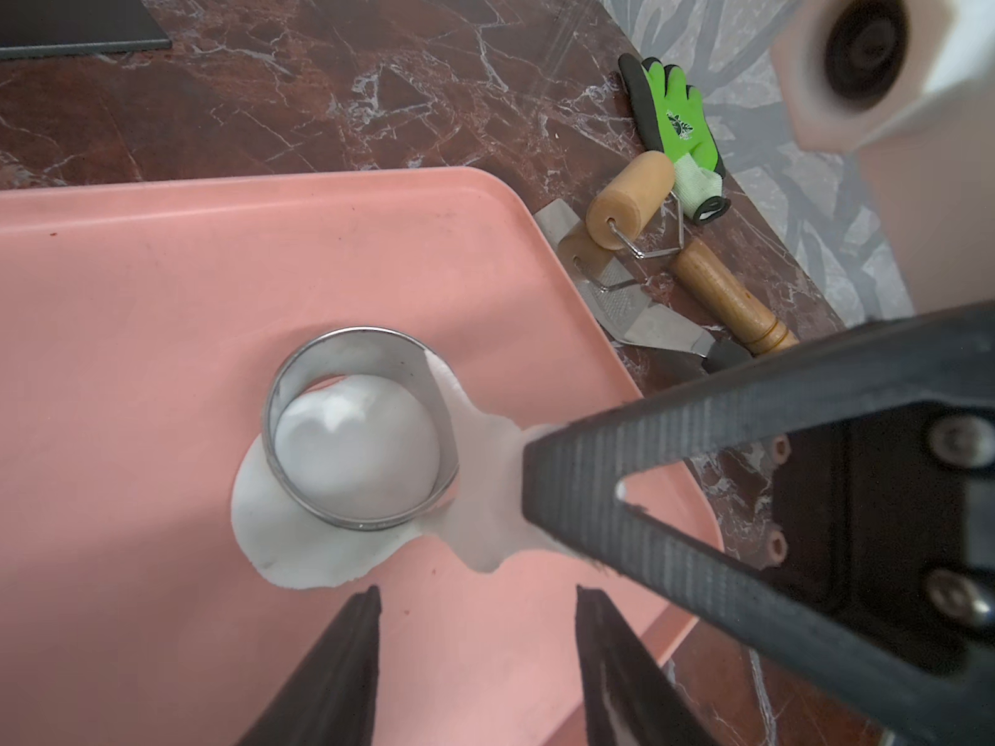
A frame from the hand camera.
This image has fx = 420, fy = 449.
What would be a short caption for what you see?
Metal ring on white dough
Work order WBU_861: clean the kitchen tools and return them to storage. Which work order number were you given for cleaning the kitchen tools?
The work order number is WBU_861.
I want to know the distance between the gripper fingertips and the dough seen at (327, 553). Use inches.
3.3
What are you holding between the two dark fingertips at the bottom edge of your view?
Nothing
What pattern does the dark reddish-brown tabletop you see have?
Marble-like pale veins
